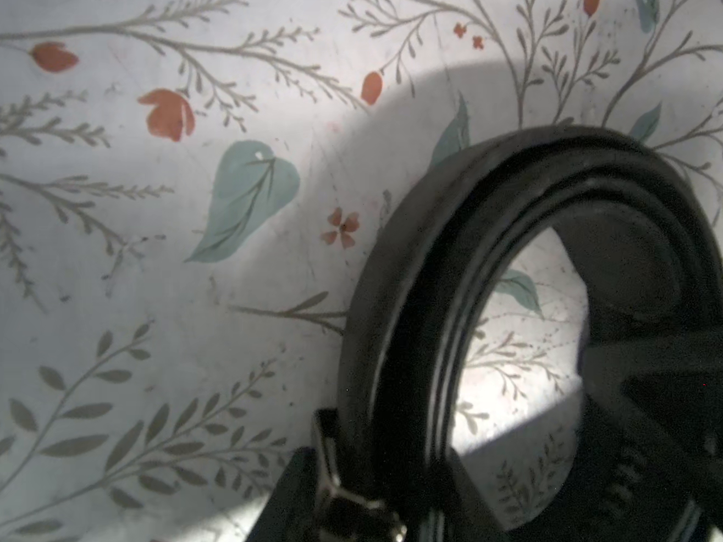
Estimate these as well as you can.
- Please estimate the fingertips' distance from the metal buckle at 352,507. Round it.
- About 2 cm
